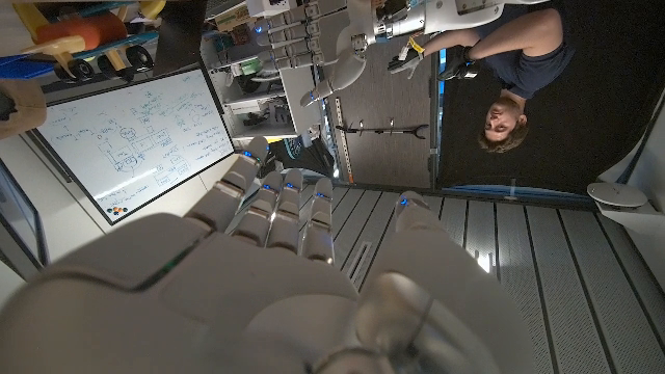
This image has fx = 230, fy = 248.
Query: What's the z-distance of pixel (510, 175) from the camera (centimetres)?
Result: 171.0 cm.
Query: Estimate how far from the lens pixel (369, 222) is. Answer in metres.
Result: The depth is 1.948 m.
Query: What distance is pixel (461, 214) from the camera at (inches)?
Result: Close to 70.7 in.
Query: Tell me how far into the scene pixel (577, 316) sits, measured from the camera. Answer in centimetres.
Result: It's roughly 114.1 cm from the lens.
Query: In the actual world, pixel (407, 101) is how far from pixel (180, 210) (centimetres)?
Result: Best guess: 206.8 cm.
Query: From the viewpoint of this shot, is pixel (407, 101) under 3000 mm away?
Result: yes
